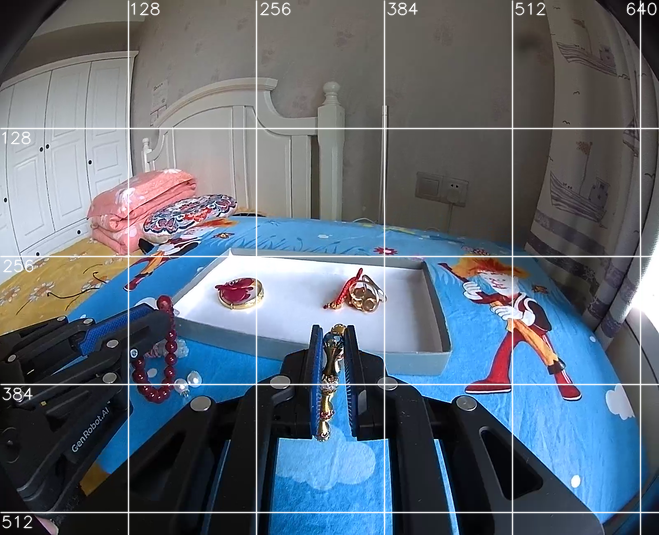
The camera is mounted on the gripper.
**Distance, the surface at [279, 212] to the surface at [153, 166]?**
Roughly 118.4 cm.

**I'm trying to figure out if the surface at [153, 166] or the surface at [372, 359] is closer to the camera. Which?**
The surface at [372, 359].

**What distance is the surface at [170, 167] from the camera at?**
Roughly 125.3 cm.

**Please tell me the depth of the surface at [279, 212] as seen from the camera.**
Roughly 102.1 cm.

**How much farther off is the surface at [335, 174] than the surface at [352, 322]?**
Roughly 57.0 cm.

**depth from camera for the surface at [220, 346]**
Roughly 23.2 cm.

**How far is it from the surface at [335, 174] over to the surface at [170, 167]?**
Roughly 114.1 cm.

